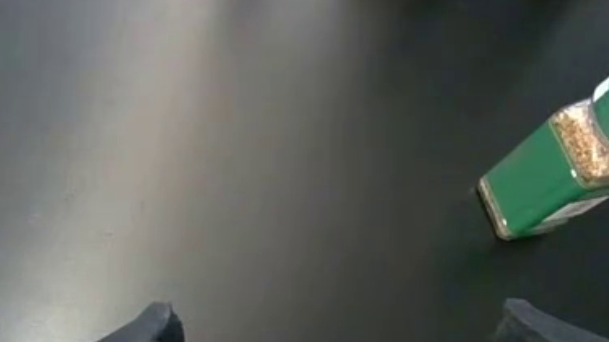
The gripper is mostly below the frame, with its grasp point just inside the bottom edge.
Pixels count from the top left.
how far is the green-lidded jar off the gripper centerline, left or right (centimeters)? Right by 13.3 cm.
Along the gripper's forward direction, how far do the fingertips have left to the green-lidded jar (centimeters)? 14.2 cm.
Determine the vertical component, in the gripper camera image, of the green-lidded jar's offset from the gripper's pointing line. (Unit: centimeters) Up by 1.8 cm.
